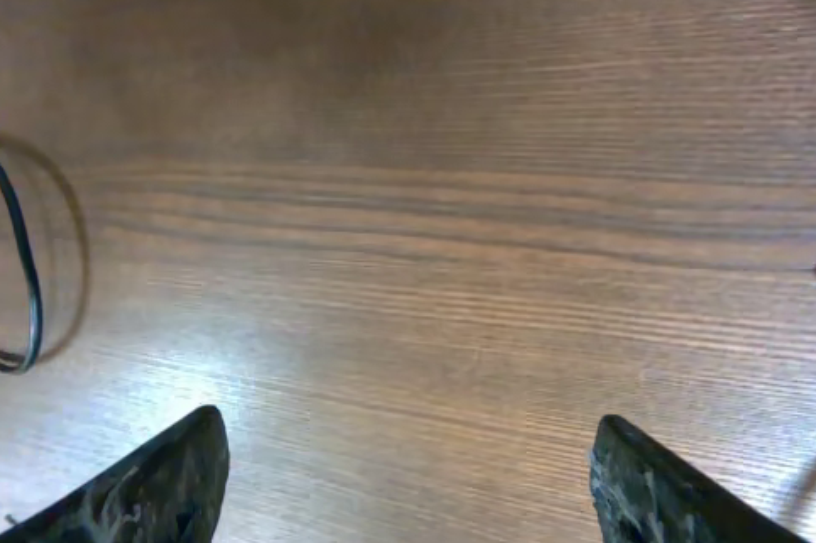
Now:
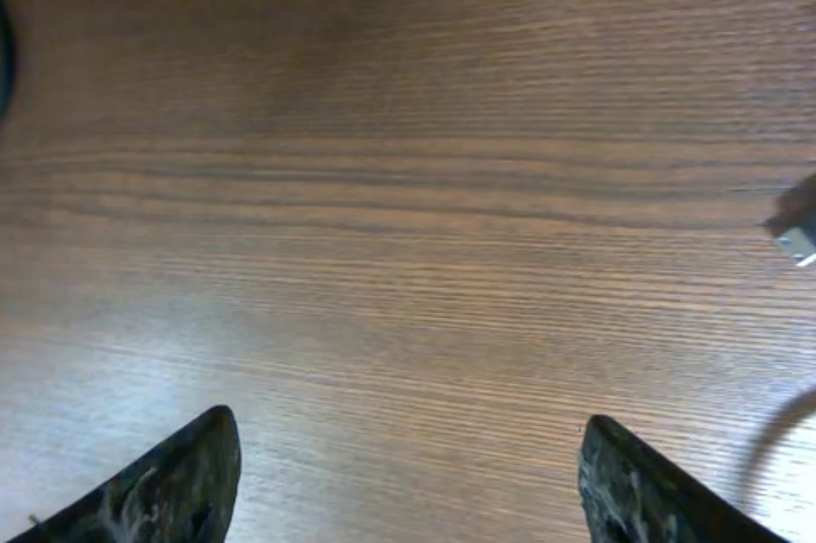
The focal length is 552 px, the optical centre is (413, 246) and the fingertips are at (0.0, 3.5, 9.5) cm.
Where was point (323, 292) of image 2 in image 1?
[365, 317]
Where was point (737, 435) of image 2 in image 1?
[780, 481]
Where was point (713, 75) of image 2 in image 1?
[764, 119]
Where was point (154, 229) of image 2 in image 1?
[204, 248]
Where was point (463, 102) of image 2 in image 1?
[511, 137]
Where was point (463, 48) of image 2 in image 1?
[513, 85]
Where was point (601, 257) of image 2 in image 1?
[646, 295]
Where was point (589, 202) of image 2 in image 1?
[635, 240]
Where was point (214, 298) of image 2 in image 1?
[258, 318]
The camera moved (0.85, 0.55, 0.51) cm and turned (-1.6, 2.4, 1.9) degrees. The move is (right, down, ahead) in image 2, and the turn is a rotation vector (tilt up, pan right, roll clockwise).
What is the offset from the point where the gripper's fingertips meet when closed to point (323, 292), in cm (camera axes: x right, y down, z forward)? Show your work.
In image 1: (365, 317)
Lens distortion: small
Corrected for the turn = (365, 317) rotated by (1.6, -2.4, -1.9) degrees = (344, 304)
Parallax in x = 344 - 323 = 21 px
Pixels from centre = 344 - 413 = -69 px
Depth = (focal length * move right - pixels from centre * move ahead) / parallax = (552 * 0.85 - (-69) * 0.51) / 21 = (469.2 - (-35.19)) / 21 = 504.39 / 21 = 24.0 cm
Right of the camera = (x - centre x) * depth / focal length = (323 - 413) * 24.0 / 552 = -3.9 cm
Down from the camera = (y - centre y) * depth / focal length = (292 - 246) * 24.0 / 552 = 2.0 cm
From the fingertips = (right, down, depth) - fingertips = (-3.9, 2.0, 24.0) - (0.0, 3.5, 9.5) = (-3.9, -1.5, 14.5) cm
Between the fingers? no
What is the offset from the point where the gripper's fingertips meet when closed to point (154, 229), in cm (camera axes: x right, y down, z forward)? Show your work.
In image 1: (204, 248)
Lens distortion: small
Corrected for the turn = (204, 248) rotated by (1.6, -2.4, -1.9) degrees = (177, 240)
Parallax in x = 177 - 154 = 23 px
Pixels from centre = 177 - 413 = -236 px
Depth = (focal length * move right - pixels from centre * move ahead) / parallax = (552 * 0.85 - (-236) * 0.51) / 23 = (469.2 - (-120.36)) / 23 = 589.56 / 23 = 25.6 cm
Right of the camera = (x - centre x) * depth / focal length = (154 - 413) * 25.6 / 552 = -12.0 cm
Down from the camera = (y - centre y) * depth / focal length = (229 - 246) * 25.6 / 552 = -0.8 cm
From the fingertips = (right, down, depth) - fingertips = (-12.0, -0.8, 25.6) - (0.0, 3.5, 9.5) = (-12.0, -4.3, 16.1) cm
Between the fingers? no
